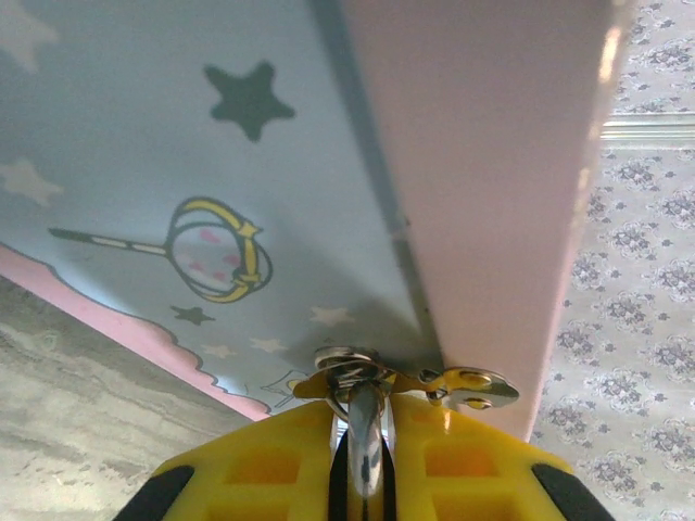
[request] Check whether the distance from the camera to the tin at (163, 163) exceeds 86 millimeters. Write 1 for yes and 0 for no.
[reply] 0
[request] Please tell me the depth of point (253, 470) as seen from the camera. Answer in a sentence.
[reply] Its depth is about 70 millimeters.
[request] Guess how far point (501, 360) is from the lens. Answer in a sentence.
[reply] Its depth is about 78 millimeters.
[request] Is point (34, 397) in excess of 44 millimeters from the lens? Write 1 for yes and 0 for no.
[reply] 1
[request] Judging by depth only, is point (431, 348) nearer to the viewer than point (152, 371)? Write 1 for yes and 0 for no.
[reply] 1
[request] please estimate depth for point (408, 270)
Tell me briefly.
[reply] Maybe 64 millimeters.
